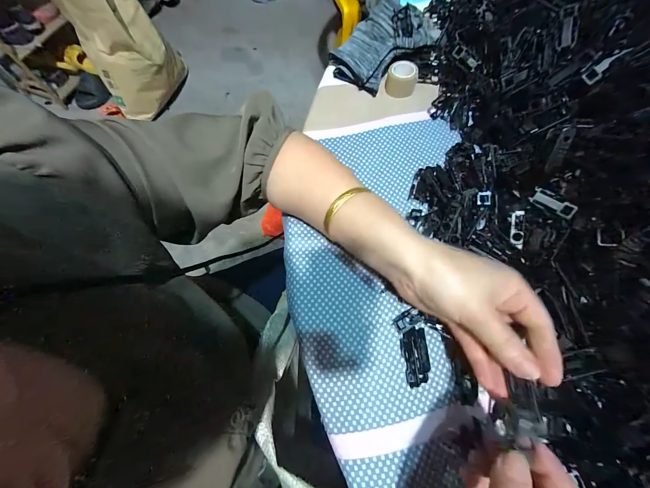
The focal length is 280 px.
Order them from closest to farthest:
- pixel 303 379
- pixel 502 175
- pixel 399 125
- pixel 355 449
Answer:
pixel 355 449, pixel 502 175, pixel 399 125, pixel 303 379

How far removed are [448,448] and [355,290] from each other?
0.15 meters

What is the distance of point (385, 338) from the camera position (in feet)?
0.87

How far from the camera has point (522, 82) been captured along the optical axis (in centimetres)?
30.1

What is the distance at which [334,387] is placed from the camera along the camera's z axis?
0.25m

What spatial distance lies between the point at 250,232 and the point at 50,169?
3.349 feet

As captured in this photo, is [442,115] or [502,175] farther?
[442,115]

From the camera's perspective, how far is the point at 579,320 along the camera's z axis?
0.811 ft

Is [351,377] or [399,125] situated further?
[399,125]

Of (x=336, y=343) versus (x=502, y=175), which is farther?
(x=502, y=175)

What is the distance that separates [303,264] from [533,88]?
0.30 metres

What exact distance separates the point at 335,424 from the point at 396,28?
1.507 feet

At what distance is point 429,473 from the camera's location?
9.00 inches

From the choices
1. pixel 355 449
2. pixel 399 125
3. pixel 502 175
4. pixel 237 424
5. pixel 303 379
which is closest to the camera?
pixel 355 449

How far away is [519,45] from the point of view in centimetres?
30.1

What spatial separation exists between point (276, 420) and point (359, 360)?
0.43 m

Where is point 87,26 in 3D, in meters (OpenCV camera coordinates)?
(-0.875, -0.799, 1.031)

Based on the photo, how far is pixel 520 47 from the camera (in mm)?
300

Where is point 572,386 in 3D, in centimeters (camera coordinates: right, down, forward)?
(20.9, 12.0, 23.6)

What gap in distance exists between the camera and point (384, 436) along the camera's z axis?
23.7 centimetres

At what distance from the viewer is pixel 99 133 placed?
191mm

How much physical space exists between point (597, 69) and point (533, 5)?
9.7 centimetres

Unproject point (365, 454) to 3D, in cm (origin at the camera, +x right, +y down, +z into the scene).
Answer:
(3.3, 17.4, 23.2)
